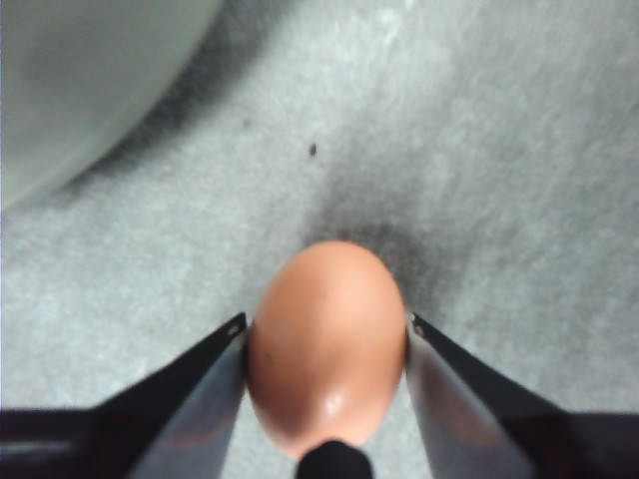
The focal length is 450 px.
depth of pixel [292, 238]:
14.8 cm
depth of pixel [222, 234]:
15.1 cm
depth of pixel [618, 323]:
13.6 cm
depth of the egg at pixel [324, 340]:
10.4 cm
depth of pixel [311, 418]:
10.2 cm
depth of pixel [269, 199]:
14.9 cm
